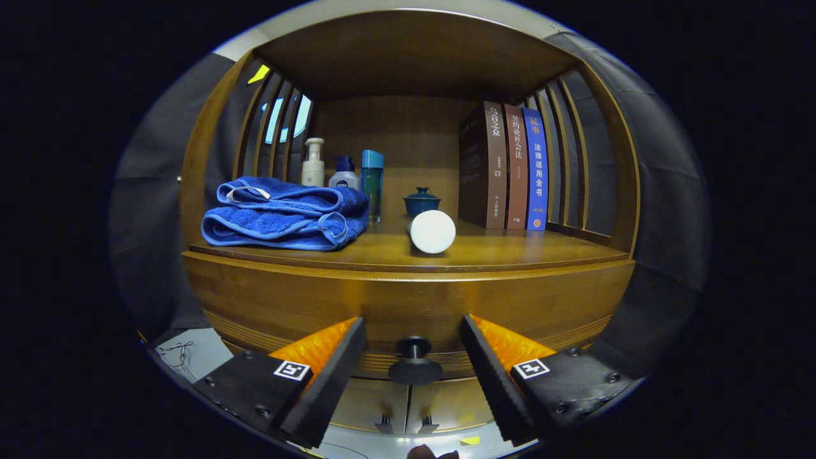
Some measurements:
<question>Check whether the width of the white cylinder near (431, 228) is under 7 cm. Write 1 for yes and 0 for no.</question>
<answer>1</answer>
